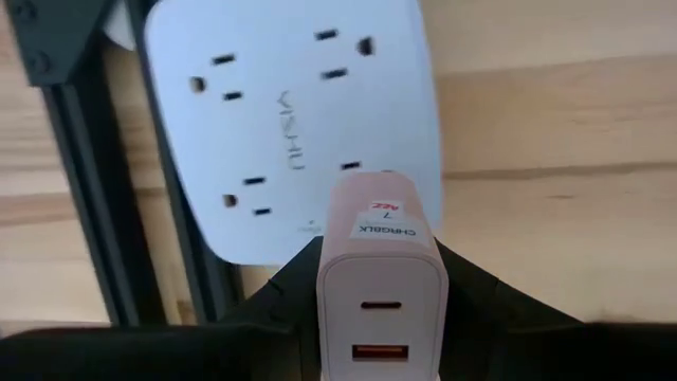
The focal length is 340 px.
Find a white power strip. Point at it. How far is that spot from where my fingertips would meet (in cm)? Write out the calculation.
Where the fingertips would meet: pixel (373, 254), depth ≈ 11.0 cm
White power strip: pixel (294, 89), depth ≈ 12.0 cm
Ahead = object depth - fingertip depth = 12.0 - 11.0 = 1.0 cm
Right of the fingertips ≈ -2.6 cm
Down from the fingertips ≈ -5.6 cm
Total distance = √(ahead² + right² + down²) = √(1.0² + (-2.6)² + (-5.6)²) = 6.3 cm
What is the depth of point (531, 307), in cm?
6.3
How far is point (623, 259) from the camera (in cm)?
16.0
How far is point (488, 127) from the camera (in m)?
0.153
